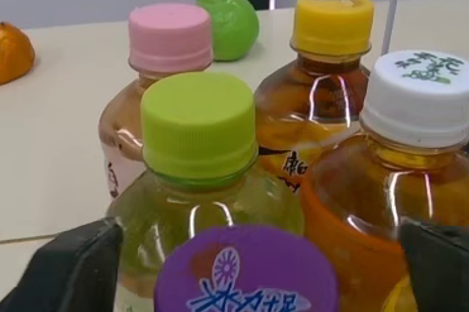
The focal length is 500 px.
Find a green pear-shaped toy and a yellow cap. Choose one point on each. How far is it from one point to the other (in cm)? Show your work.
Green pear-shaped toy: pixel (234, 18), depth ≈ 49.4 cm
Yellow cap: pixel (333, 20), depth ≈ 17.8 cm
Offset across the image ≈ 11.1 cm
Depth offset = 49.4 − 17.8 = 31.6 cm
Total distance = √(offset across the image² + depth offset²) = √(11.1² + 31.6²) = 33.5 cm
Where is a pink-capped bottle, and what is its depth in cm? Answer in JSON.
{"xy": [170, 33], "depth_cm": 16.9}
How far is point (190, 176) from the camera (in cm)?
12.5
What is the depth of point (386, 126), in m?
0.13
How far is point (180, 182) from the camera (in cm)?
12.7
